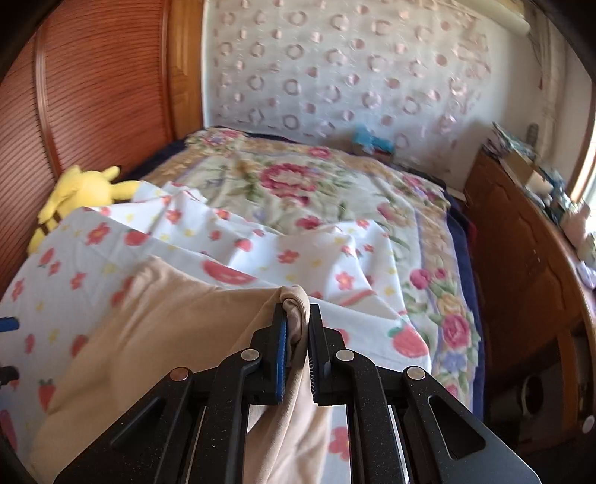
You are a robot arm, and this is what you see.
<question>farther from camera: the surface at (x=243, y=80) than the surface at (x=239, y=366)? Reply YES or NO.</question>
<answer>YES</answer>
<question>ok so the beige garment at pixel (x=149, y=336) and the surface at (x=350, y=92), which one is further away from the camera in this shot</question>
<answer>the surface at (x=350, y=92)</answer>
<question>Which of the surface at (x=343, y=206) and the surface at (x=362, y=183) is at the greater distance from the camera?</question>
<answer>the surface at (x=362, y=183)</answer>
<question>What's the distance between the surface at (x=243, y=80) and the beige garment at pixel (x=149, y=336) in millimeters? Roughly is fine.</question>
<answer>1997 millimeters</answer>
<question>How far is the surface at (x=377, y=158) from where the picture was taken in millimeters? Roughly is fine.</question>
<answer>1401 millimeters</answer>
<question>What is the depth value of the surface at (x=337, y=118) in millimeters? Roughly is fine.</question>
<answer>1516 millimeters</answer>
